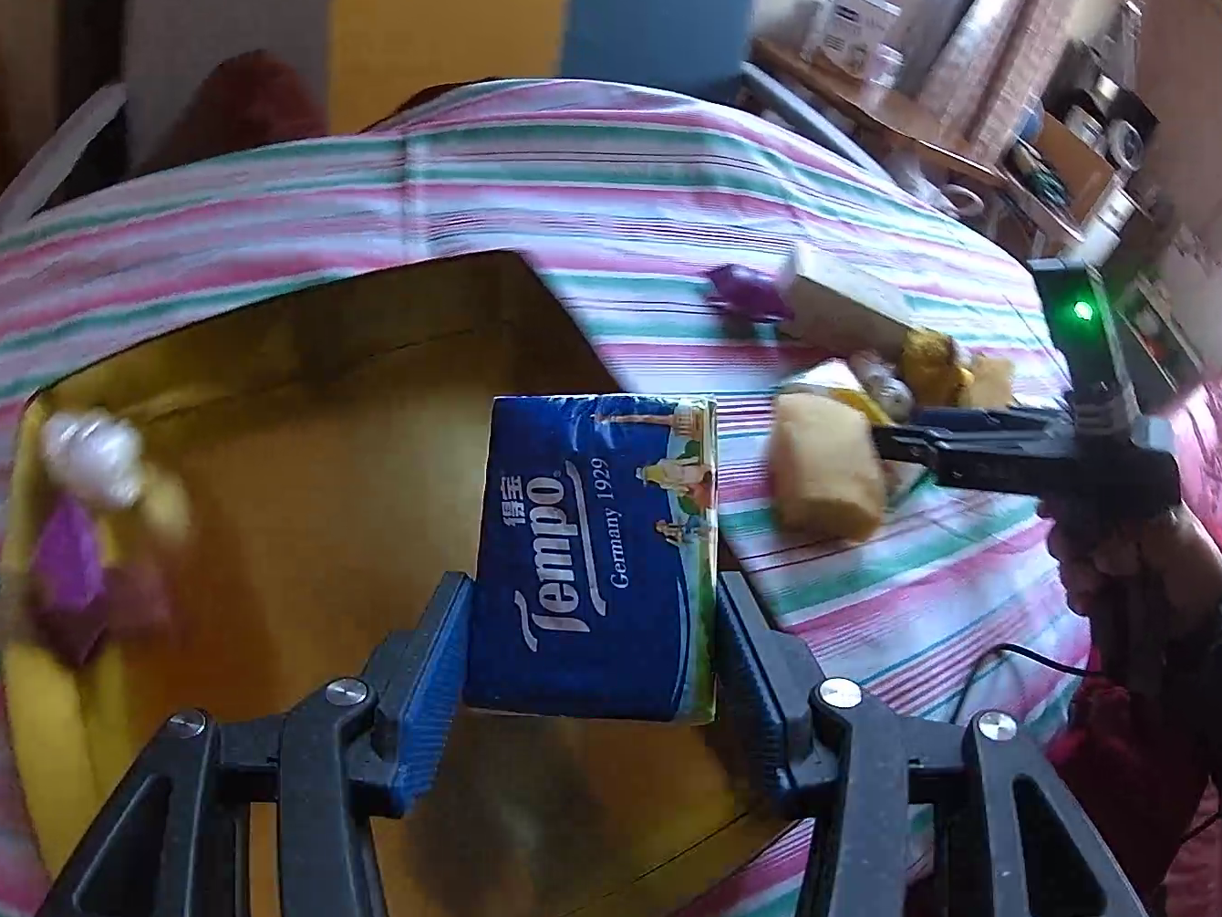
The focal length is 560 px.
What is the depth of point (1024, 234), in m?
1.512
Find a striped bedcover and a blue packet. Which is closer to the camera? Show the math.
Striped bedcover: pixel (626, 191), depth: about 43.5 cm
Blue packet: pixel (600, 520), depth: about 11.6 cm
Depths: 11.6 < 43.5
Answer: blue packet
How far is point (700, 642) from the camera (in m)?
0.104
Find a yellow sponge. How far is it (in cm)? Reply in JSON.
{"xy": [828, 479], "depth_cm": 25.0}
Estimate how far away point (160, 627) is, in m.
0.176
